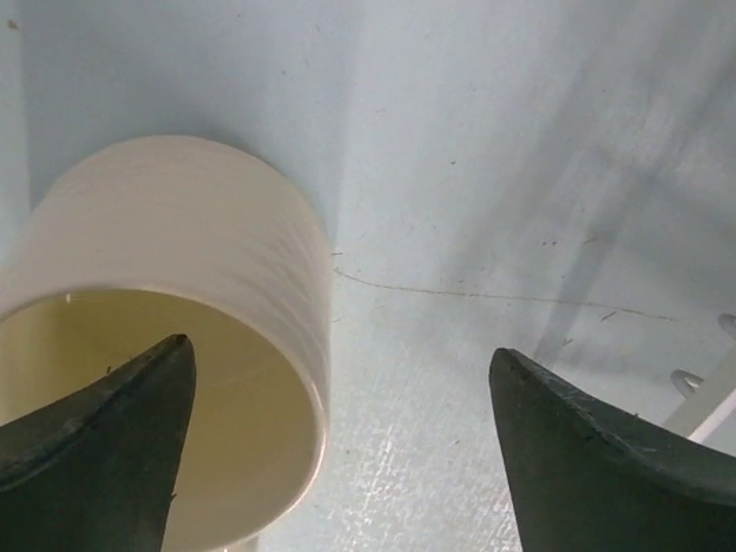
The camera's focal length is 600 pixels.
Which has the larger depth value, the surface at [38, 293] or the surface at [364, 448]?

the surface at [364, 448]

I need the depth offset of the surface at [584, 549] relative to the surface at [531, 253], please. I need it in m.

roughly -0.134 m

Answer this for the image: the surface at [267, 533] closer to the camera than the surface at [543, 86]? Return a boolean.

false

